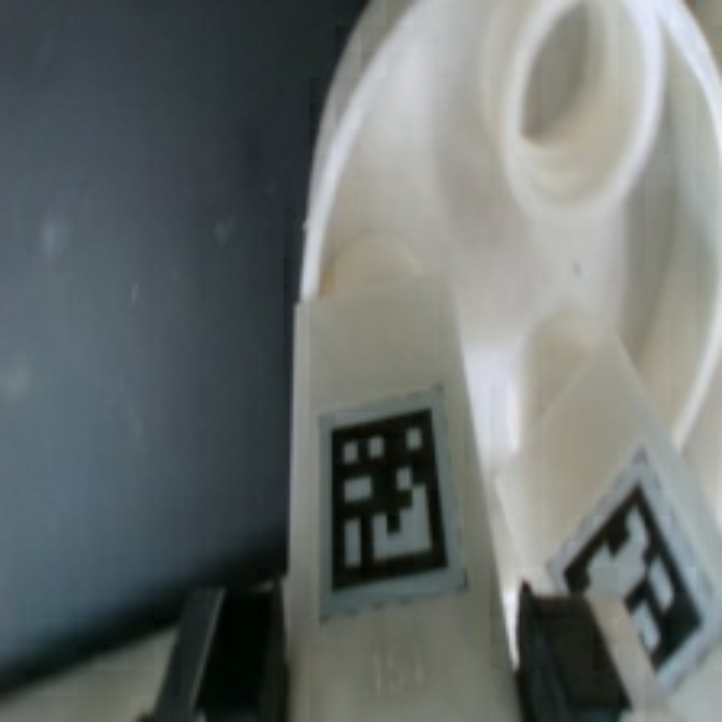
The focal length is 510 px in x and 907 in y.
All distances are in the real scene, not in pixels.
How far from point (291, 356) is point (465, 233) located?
55mm

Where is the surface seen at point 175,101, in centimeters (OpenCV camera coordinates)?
(-4.8, -3.6, 12.9)

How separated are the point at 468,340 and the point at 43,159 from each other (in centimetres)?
11.6

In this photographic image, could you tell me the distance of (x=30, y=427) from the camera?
0.154 metres

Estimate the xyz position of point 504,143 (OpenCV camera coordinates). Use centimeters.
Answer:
(3.0, -2.6, 11.1)

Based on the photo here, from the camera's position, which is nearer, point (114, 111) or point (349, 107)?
point (349, 107)

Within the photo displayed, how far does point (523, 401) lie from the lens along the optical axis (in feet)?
0.471

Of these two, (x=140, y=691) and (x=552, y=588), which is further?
(x=140, y=691)

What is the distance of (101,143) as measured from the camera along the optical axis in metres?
0.131

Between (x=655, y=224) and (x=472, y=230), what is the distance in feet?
0.160

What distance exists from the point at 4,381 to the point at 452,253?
0.131m

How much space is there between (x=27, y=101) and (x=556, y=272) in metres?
0.139

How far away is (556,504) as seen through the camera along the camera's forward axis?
119 mm

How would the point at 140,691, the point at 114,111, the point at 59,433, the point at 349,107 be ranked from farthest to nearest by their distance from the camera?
1. the point at 140,691
2. the point at 59,433
3. the point at 114,111
4. the point at 349,107

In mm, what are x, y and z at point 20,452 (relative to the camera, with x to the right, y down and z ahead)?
(-106, 17, 157)

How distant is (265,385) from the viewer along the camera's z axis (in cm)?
15.5

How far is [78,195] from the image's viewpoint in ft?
0.442

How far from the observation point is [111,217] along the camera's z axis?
5.40 inches

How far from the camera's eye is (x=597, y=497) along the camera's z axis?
11.1 centimetres

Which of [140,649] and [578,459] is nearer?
[578,459]

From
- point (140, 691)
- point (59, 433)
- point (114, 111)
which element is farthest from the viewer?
point (140, 691)

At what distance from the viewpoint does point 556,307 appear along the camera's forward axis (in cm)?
14.1

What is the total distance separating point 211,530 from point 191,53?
87 millimetres
